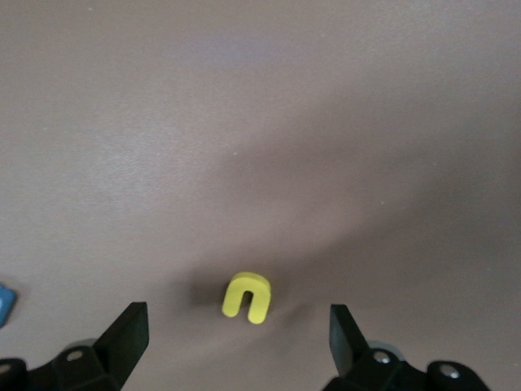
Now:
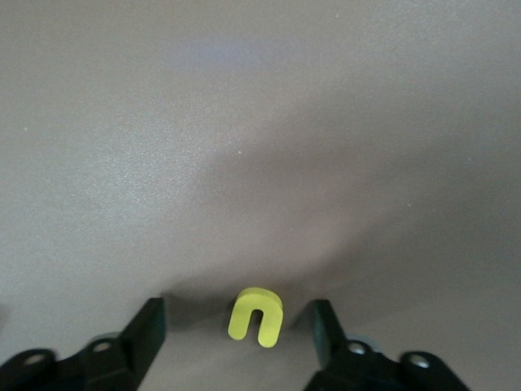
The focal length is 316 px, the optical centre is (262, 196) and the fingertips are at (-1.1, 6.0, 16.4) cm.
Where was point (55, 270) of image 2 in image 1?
[70, 254]
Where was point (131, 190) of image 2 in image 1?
[138, 184]
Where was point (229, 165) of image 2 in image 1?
[225, 165]
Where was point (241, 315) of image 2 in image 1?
[234, 295]
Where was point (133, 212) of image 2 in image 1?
[139, 204]
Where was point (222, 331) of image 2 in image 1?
[217, 309]
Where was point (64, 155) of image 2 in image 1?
[79, 152]
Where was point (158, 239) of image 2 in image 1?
[161, 229]
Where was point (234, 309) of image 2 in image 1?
[227, 290]
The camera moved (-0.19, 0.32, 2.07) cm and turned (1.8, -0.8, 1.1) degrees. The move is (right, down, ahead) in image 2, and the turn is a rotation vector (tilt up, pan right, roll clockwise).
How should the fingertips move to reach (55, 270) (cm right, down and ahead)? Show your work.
In image 1: (70, 254)
Lens distortion: small
Without the rotation = (70, 254) rotated by (-1.8, 0.8, -1.1) degrees = (76, 267)
Parallax in x = 76 - 55 = 21 px
Pixels from centre = 76 - 262 = -186 px
Depth = (focal length * move right - pixels from centre * move ahead) / parallax = (316 * (-0.19) - (-186) * 2.07) / 21 = (-60.04 - (-385.02)) / 21 = 324.98 / 21 = 15.5 cm
Right of the camera = (x - centre x) * depth / focal length = (55 - 262) * 15.5 / 316 = -10.2 cm
Down from the camera = (y - centre y) * depth / focal length = (270 - 196) * 15.5 / 316 = 3.6 cm
Offset = (right, down, depth) - fingertips = (-10.2, 3.6, 15.5) - (-1.1, 6.0, 16.4) = (-9.1, -2.4, -0.9) cm
Is that point where the fingertips would close? no
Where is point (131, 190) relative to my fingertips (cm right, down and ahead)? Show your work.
In image 1: (138, 184)
Lens distortion: small
Without the rotation = (138, 184) rotated by (-1.8, 0.8, -1.1) degrees = (143, 196)
Parallax in x = 143 - 131 = 12 px
Pixels from centre = 143 - 262 = -119 px
Depth = (focal length * move right - pixels from centre * move ahead) / parallax = (316 * (-0.19) - (-119) * 2.07) / 12 = (-60.04 - (-246.33)) / 12 = 186.29 / 12 = 15.5 cm
Right of the camera = (x - centre x) * depth / focal length = (131 - 262) * 15.5 / 316 = -6.4 cm
Down from the camera = (y - centre y) * depth / focal length = (190 - 196) * 15.5 / 316 = -0.3 cm
Offset = (right, down, depth) - fingertips = (-6.4, -0.3, 15.5) - (-1.1, 6.0, 16.4) = (-5.3, -6.3, -0.9) cm
Is that point where the fingertips would close? no
